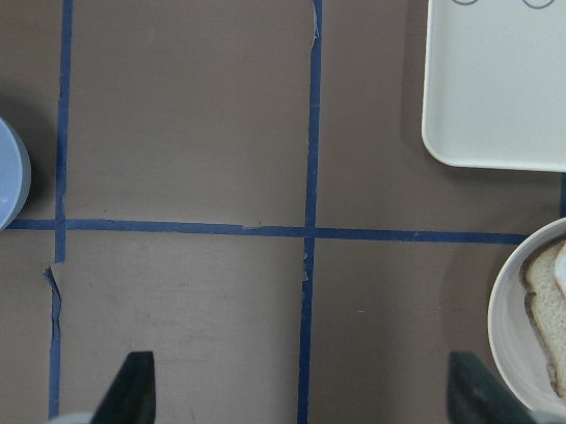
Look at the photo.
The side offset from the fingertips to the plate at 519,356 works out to 0.231 meters to the right.
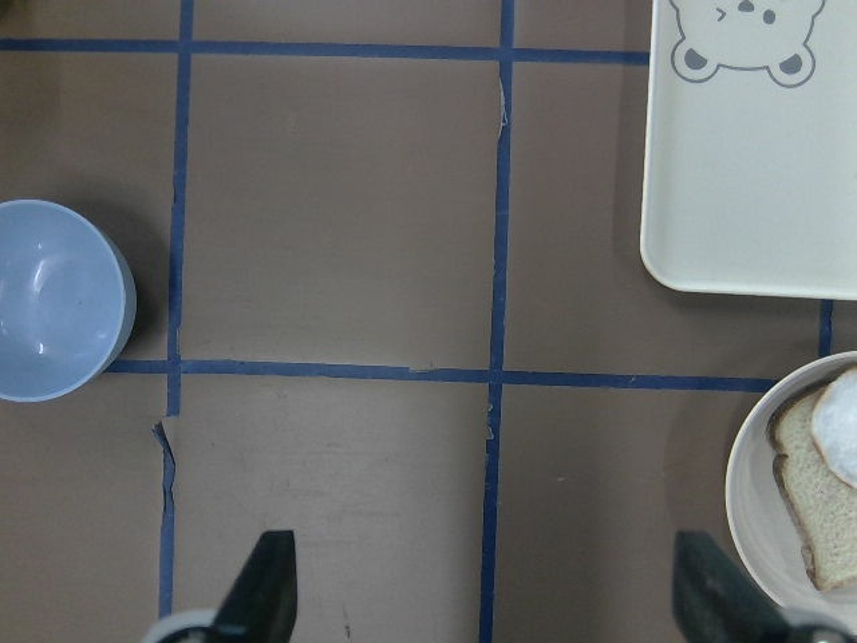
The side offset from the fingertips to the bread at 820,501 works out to 0.264 meters to the right.
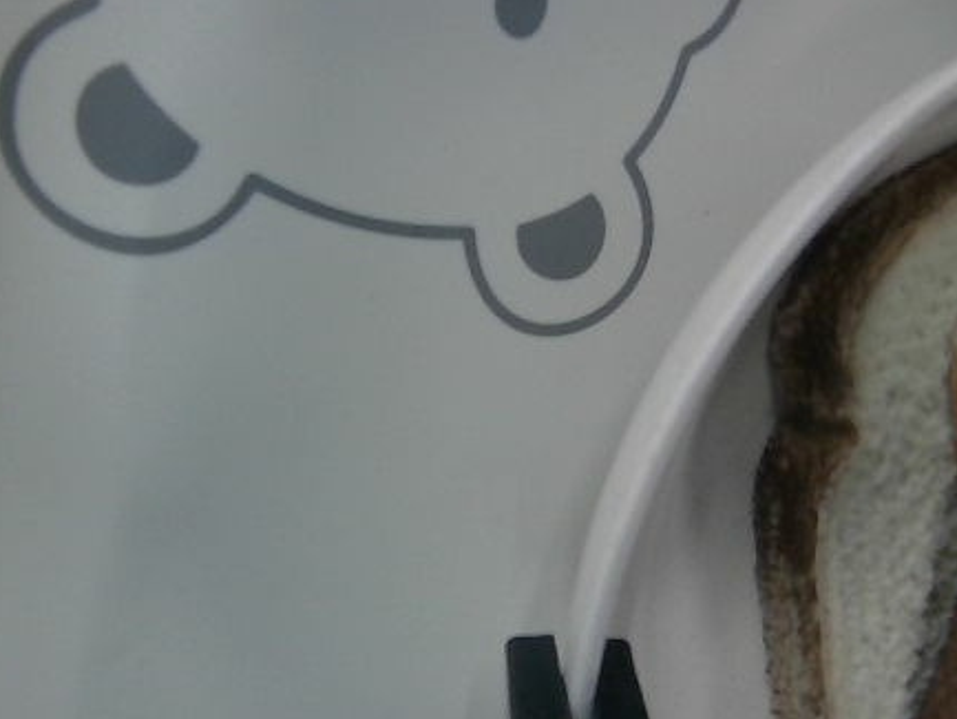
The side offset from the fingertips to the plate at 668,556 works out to 0.018 meters to the right.
